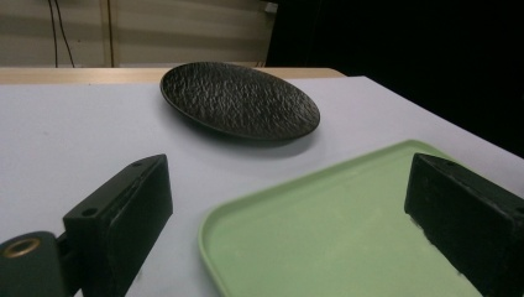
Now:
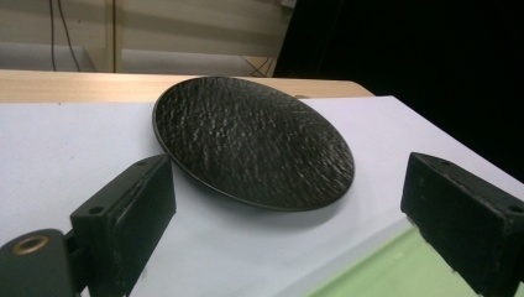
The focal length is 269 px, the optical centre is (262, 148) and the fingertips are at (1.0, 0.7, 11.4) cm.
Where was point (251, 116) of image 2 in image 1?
[237, 90]
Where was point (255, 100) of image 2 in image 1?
[240, 78]
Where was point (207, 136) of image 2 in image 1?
[202, 102]
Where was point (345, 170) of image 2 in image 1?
[312, 119]
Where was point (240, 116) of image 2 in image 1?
[228, 90]
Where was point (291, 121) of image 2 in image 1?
[270, 92]
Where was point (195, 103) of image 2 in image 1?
[192, 80]
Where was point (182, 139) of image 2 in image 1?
[184, 101]
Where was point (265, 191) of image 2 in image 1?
[248, 132]
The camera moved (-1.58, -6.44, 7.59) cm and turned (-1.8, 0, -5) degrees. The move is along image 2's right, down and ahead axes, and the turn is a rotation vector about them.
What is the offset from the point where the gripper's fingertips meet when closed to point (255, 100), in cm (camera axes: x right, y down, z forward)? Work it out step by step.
In image 1: (240, 78)
Lens distortion: small
Without the rotation = (240, 78) rotated by (1.8, 0, 5) degrees = (246, 67)
Parallax in y = 67 - 100 = -33 px
Pixels from centre = 67 - 148 = -81 px
Depth = (focal length × move down - pixels from centre × move ahead) / parallax = (269 × (-6.44) - (-81) × 7.59) / (-33) = (-1732.36 - (-614.79)) / (-33) = -1117.57 / (-33) = 33.9 cm
Right of the camera = (x - centre x) × depth / focal length = (255 - 262) × 33.9 / 269 = -0.9 cm
Down from the camera = (y - centre y) × depth / focal length = (100 - 148) × 33.9 / 269 = -6.0 cm
From the fingertips = (right, down, depth) - fingertips = (-0.9, -6.0, 33.9) - (1.0, 0.7, 11.4) = (-1.9, -6.7, 22.5) cm
Would the fingertips close on that exact spot? no
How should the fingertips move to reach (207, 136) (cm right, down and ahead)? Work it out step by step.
In image 1: (202, 102)
Lens distortion: small
Without the rotation = (202, 102) rotated by (1.8, 0, 5) degrees = (206, 88)
Parallax in y = 88 - 136 = -48 px
Pixels from centre = 88 - 148 = -60 px
Depth = (focal length × move down - pixels from centre × move ahead) / parallax = (269 × (-6.44) - (-60) × 7.59) / (-48) = (-1732.36 - (-455.4)) / (-48) = -1276.96 / (-48) = 26.6 cm
Right of the camera = (x - centre x) × depth / focal length = (207 - 262) × 26.6 / 269 = -5.4 cm
Down from the camera = (y - centre y) × depth / focal length = (136 - 148) × 26.6 / 269 = -1.2 cm
From the fingertips = (right, down, depth) - fingertips = (-5.4, -1.2, 26.6) - (1.0, 0.7, 11.4) = (-6.4, -1.9, 15.2) cm
Would the fingertips close on that exact spot? no
